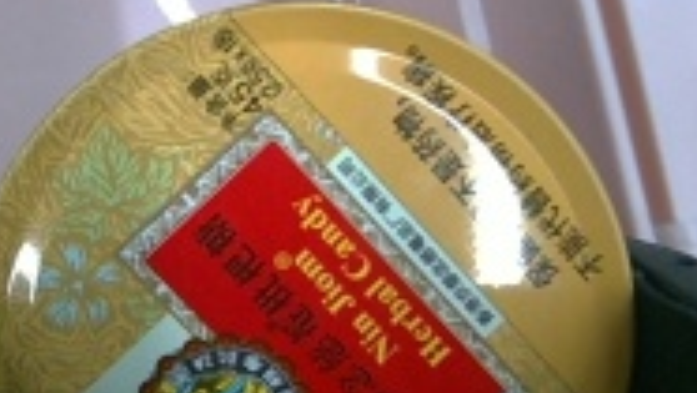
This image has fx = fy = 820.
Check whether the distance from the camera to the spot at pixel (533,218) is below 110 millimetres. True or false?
true
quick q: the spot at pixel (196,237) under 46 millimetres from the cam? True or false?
false
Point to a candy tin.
(290,323)
